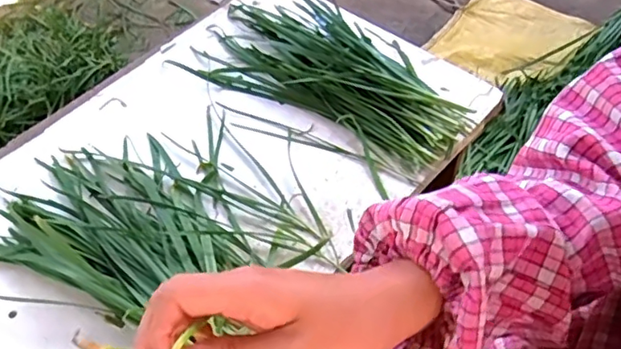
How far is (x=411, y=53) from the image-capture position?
686 millimetres

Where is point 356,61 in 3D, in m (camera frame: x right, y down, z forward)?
(0.052, -0.129, 0.639)

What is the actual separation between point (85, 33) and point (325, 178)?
777mm

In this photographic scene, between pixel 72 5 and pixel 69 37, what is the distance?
4.80 inches

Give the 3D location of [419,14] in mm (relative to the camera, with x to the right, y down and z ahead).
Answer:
(220, -322, 1130)

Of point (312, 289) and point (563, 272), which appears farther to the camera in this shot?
point (563, 272)

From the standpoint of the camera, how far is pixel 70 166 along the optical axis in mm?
609

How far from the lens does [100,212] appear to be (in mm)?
551

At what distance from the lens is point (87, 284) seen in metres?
0.483

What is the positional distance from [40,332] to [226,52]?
0.386 m

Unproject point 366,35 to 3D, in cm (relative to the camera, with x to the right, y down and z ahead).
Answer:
(7.1, -17.4, 70.6)

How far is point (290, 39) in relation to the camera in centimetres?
68.8

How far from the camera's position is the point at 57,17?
3.848ft

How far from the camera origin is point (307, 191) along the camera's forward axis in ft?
1.910

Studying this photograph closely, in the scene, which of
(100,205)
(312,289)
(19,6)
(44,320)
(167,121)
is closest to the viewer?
(312,289)

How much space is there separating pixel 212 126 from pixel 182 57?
12.9cm

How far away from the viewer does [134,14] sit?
3.881 feet

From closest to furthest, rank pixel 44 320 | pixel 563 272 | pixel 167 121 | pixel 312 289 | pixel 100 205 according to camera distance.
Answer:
1. pixel 312 289
2. pixel 563 272
3. pixel 44 320
4. pixel 100 205
5. pixel 167 121

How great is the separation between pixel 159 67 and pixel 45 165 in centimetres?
18.3

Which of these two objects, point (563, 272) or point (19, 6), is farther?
point (19, 6)

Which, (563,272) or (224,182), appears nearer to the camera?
(563,272)

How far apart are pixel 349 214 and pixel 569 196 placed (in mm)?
309

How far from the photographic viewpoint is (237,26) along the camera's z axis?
28.63 inches
